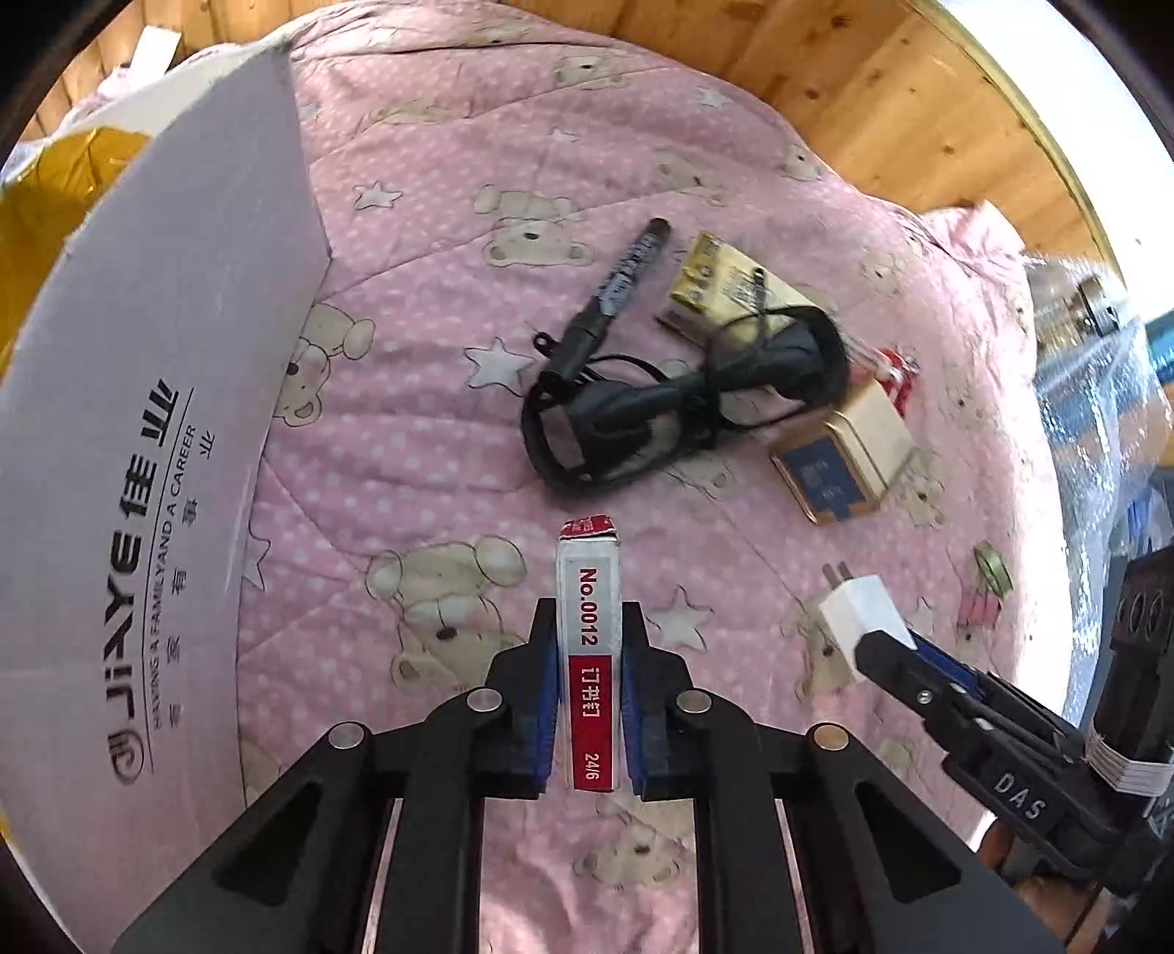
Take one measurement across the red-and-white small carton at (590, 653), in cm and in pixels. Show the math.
Real span: about 1.3 cm
Opposite edges: (560, 655), (620, 652)
Span in pixels = sqrt((620 - 560)^2 + (655 - 652)^2) = 60 px
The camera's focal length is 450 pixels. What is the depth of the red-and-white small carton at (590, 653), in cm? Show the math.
Distance = focal length * real span / span in pixels = 450 * 1.3 / 60 = 9.8 cm
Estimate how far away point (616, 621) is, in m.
0.094
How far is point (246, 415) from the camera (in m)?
0.126
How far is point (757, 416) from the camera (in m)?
0.207
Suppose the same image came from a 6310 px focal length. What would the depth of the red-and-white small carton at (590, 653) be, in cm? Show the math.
Distance = focal length * real span / span in pixels = 6310 * 1.3 / 60 = 136.7 cm
